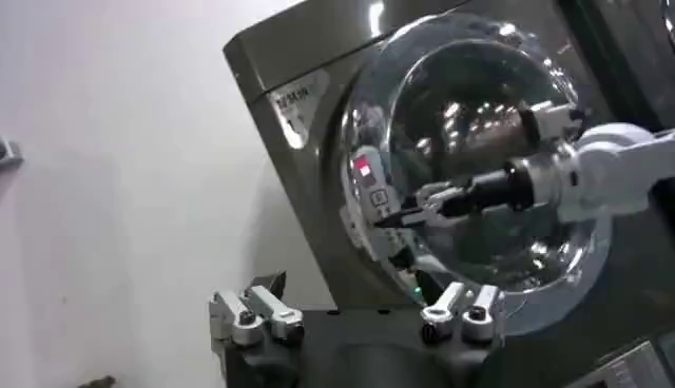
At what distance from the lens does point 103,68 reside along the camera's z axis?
1.345 m

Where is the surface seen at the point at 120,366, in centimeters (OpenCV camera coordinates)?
(-80.1, 61.7, 127.0)

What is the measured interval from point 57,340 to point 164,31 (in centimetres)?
123.6

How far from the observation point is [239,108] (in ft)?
4.333

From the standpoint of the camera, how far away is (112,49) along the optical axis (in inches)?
53.09

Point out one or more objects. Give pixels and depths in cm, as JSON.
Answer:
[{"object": "door", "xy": [475, 137], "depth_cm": 59.9}]

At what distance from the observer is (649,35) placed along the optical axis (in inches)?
26.74

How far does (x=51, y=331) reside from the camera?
1.288m

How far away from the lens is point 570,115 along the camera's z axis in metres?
0.401

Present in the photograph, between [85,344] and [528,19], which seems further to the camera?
[85,344]

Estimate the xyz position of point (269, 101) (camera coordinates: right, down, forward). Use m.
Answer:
(-0.138, -0.193, 0.695)

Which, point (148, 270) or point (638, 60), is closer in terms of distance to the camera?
point (638, 60)

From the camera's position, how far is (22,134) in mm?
1339

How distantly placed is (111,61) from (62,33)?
0.740ft

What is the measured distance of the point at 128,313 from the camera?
128.4 cm

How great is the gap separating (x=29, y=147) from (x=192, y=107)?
25.81 inches

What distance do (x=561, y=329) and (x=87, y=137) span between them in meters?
1.625
